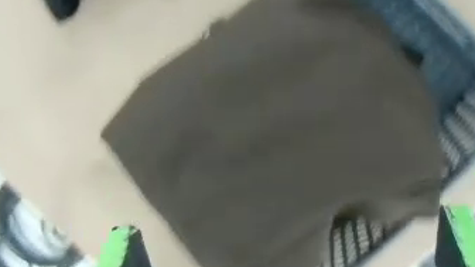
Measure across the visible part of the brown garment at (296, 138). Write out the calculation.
Physical size ≈ 22.8 cm
Opposite edges: (171, 226), (407, 62)
Size in pixels = √((407 - 171)² + (226 - 62)²) = 287 px
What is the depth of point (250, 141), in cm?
34.1
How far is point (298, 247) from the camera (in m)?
0.328
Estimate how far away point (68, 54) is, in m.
0.551
